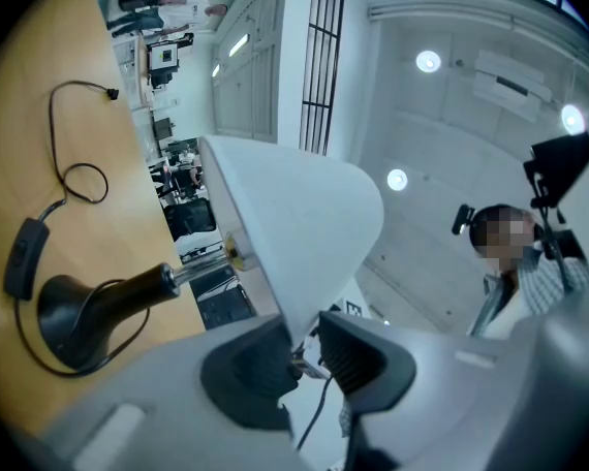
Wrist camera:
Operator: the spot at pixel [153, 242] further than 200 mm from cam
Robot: yep
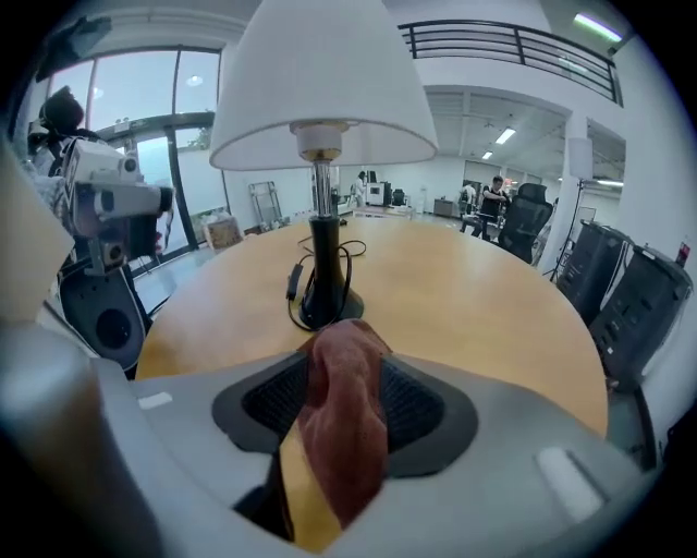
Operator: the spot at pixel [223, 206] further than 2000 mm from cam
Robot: yep
